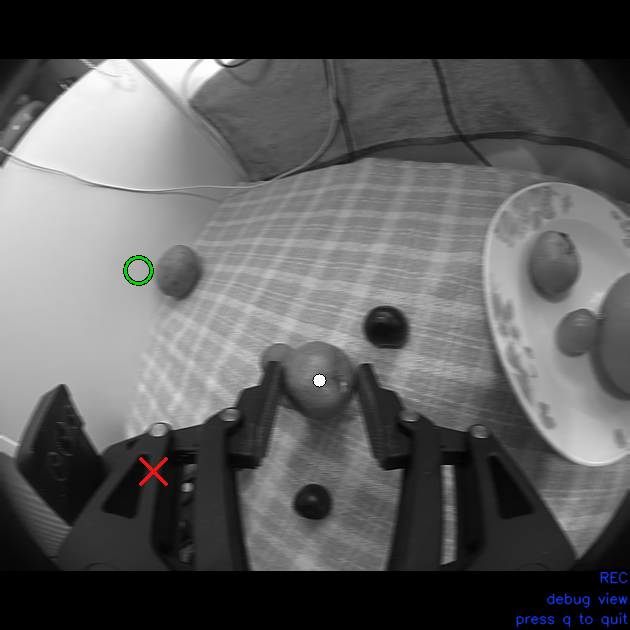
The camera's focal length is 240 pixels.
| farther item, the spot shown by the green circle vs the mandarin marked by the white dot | the spot shown by the green circle |
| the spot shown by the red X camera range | 44mm |
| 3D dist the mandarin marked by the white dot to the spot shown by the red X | 82mm |
